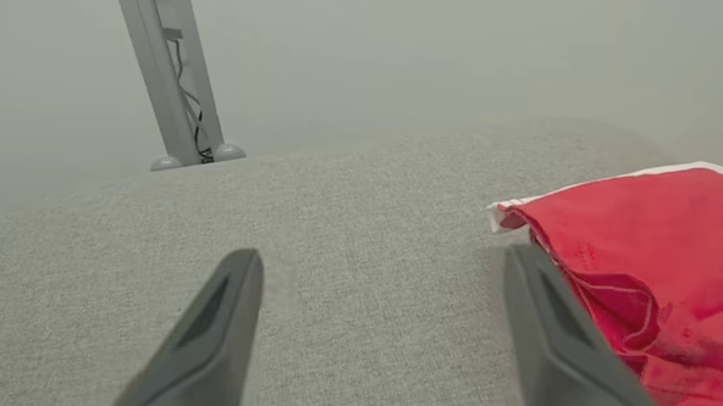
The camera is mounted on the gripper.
| point (188, 270) depth (from camera) | 12.9 in |
| farther from lens, point (283, 21) or point (249, 231) | Point (283, 21) |
| point (354, 210) distance from viewpoint | 14.6 in |
| measured depth of point (366, 28) | 28.3 in |
| depth at point (666, 263) | 9.6 in |
| point (191, 132) depth value | 30.0 in |
